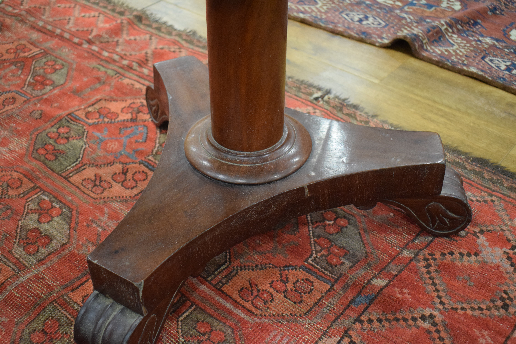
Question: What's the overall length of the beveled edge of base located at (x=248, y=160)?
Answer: Roughly 7.0 inches.

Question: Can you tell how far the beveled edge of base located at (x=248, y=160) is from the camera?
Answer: 40.2 inches, roughly.

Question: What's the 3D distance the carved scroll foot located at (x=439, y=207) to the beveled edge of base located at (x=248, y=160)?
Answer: About 11.9 inches, straight-line.

